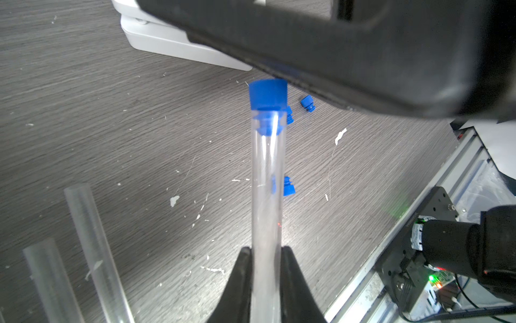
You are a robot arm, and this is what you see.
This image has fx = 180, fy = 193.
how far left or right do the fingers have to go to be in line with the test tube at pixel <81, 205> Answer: 15.4 cm to the left
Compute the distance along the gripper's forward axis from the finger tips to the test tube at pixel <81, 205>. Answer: 5.9 cm
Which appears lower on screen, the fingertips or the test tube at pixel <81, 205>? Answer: the fingertips
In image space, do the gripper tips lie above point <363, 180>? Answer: no
